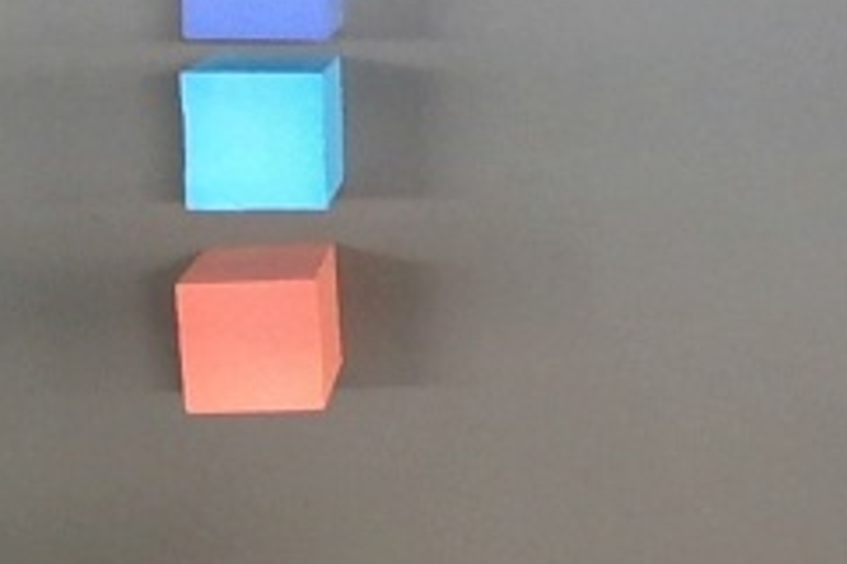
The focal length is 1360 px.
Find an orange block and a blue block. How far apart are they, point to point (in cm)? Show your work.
Orange block: pixel (257, 306), depth ≈ 59.1 cm
Blue block: pixel (264, 117), depth ≈ 58.9 cm
Offset across the image ≈ 8.2 cm
Depth offset = 59.1 - 58.9 = 0.2 cm
Total distance = sqrt(offset across the image^2 + depth offset^2) = sqrt(8.2^2 + 0.2^2) = 8.2 cm
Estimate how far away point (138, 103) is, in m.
0.638
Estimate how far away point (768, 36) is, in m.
0.633
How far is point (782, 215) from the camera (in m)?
0.649
